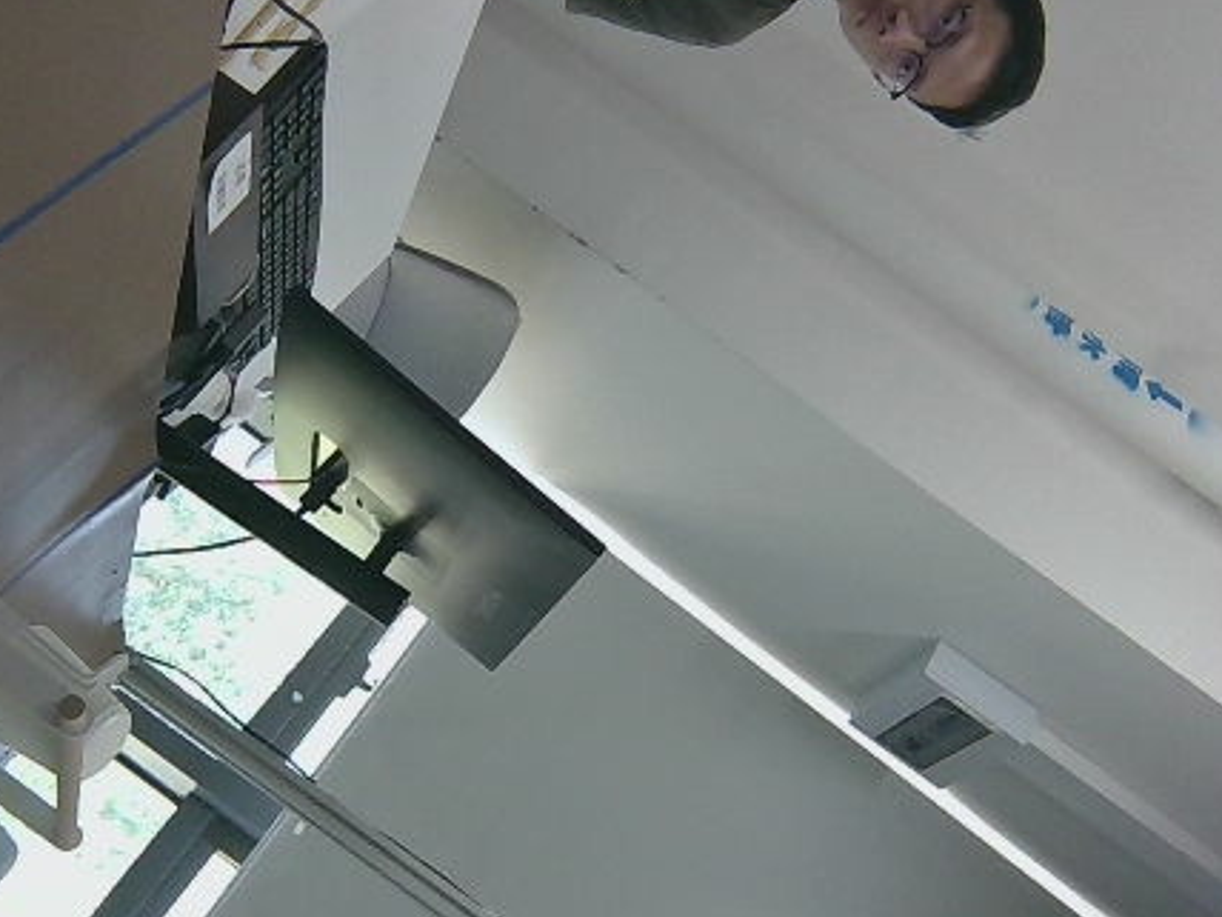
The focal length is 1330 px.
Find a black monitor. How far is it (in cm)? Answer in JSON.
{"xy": [409, 487], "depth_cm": 114.4}
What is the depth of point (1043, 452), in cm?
244.1
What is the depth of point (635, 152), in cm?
248.2
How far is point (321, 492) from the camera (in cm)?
128.7
